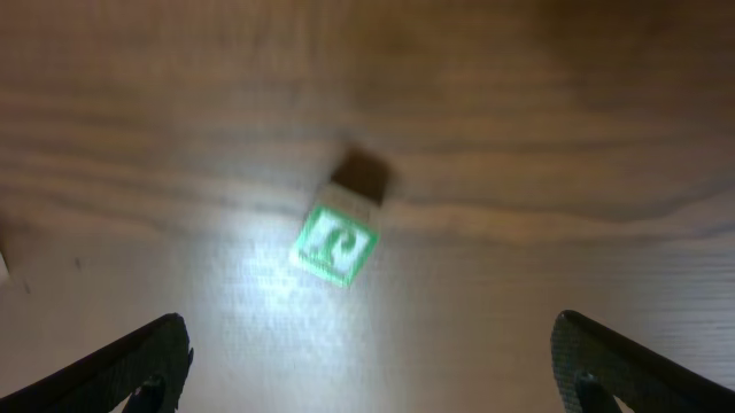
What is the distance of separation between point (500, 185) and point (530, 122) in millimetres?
31

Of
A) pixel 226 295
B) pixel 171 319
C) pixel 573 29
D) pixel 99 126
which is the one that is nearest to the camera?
pixel 171 319

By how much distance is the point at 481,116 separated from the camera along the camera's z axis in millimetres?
164

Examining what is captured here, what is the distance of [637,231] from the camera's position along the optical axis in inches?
7.08

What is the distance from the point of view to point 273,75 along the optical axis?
0.532ft

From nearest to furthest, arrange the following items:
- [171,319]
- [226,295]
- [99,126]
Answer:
[171,319], [99,126], [226,295]

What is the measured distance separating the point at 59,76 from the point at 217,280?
0.119 metres

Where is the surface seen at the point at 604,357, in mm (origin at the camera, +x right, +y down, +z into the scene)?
(46, 29, 71)

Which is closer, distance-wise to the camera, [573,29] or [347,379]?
[573,29]

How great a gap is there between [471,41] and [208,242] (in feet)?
0.515

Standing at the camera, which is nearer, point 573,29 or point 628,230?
point 573,29

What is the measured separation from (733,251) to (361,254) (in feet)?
0.605

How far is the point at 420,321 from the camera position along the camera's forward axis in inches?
8.00

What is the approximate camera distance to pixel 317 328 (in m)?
0.208

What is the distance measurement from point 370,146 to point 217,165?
0.073 meters

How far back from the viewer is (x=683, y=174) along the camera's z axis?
170 millimetres

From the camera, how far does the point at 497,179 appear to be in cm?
17.4

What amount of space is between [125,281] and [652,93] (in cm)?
27.3

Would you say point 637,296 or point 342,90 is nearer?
point 342,90

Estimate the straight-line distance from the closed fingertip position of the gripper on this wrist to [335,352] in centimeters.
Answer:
12.9

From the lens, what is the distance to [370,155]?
6.80 inches

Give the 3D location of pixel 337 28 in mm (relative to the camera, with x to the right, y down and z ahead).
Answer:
(-11, -74, 155)

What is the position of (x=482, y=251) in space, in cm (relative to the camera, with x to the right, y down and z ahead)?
(6.0, 2.4, 18.7)

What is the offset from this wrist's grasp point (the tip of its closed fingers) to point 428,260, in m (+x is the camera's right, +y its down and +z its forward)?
(0.033, -0.006, 0.096)

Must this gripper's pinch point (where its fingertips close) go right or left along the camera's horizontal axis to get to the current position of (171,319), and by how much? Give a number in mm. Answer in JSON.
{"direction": "left", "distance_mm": 47}

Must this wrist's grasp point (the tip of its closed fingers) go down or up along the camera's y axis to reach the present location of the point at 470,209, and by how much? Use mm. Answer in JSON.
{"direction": "up", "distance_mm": 33}

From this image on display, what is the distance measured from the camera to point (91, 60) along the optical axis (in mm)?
163
